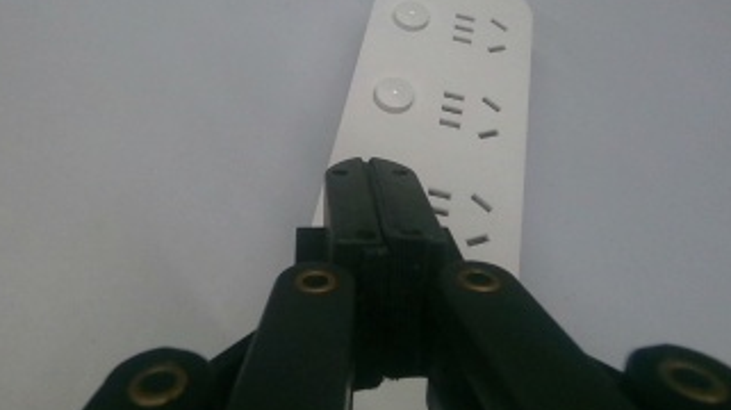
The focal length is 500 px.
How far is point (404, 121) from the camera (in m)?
0.173
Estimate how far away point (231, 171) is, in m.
0.195
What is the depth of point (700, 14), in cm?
25.0
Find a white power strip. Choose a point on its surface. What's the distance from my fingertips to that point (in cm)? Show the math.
Where the fingertips would meet: at (350, 206), depth: about 11.2 cm
White power strip: at (433, 117), depth: about 17.5 cm
Forward = object depth - fingertip depth = 17.5 - 11.2 = 6.3 cm
Right of the fingertips: about 3.5 cm
Down from the fingertips: about -2.7 cm
Total distance = sqrt(forward^2 + right^2 + down^2) = sqrt(6.3^2 + 3.5^2 + (-2.7)^2) = 7.7 cm
